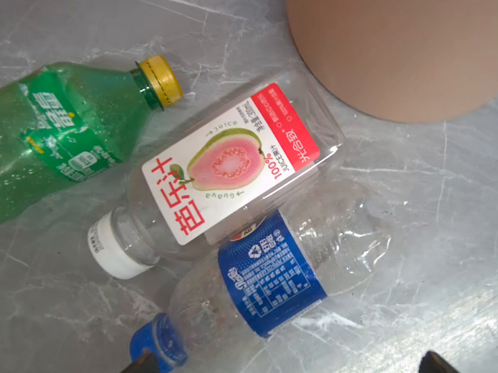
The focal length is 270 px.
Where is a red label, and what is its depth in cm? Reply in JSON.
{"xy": [281, 117], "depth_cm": 15.5}
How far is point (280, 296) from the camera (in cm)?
13.6
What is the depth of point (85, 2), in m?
0.221
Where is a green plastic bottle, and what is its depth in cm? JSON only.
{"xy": [56, 127], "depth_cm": 15.3}
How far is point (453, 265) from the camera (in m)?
0.189
